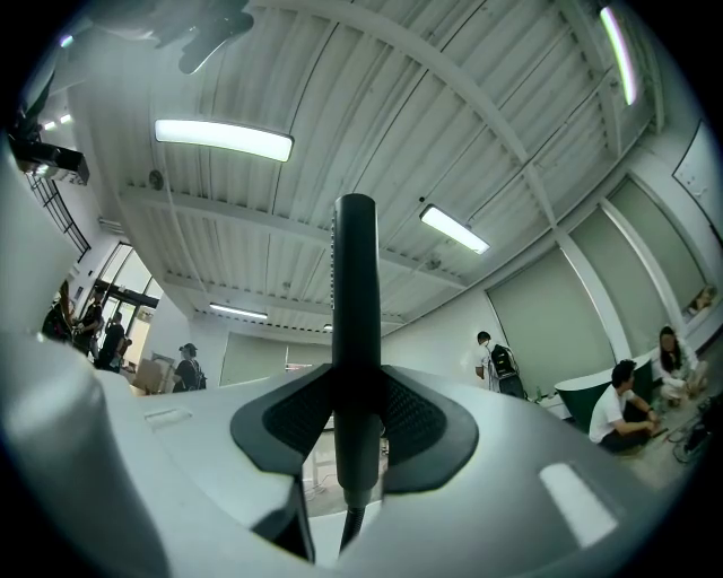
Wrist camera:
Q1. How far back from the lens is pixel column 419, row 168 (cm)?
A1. Approximately 145.3 centimeters.

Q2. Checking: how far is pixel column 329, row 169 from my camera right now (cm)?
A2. Pixel column 329, row 169 sits about 143.0 centimeters away.

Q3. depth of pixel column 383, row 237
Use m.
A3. It's 2.199 meters away.

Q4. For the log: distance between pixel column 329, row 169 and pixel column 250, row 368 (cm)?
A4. They're about 500.5 centimeters apart.

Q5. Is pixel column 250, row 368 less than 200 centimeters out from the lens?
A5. No.

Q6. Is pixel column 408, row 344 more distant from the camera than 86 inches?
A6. Yes.

